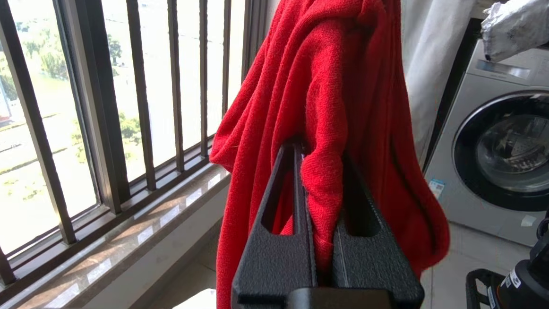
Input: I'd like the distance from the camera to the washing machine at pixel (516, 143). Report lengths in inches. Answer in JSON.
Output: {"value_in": 50.3}
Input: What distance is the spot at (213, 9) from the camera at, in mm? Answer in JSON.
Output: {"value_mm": 1083}
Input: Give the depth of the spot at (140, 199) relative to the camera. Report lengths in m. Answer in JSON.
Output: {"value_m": 0.936}
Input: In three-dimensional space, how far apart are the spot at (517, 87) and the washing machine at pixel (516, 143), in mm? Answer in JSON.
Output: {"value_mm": 257}
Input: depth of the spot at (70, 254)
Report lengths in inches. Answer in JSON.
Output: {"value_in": 29.7}
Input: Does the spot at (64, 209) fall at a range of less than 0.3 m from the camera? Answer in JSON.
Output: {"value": false}
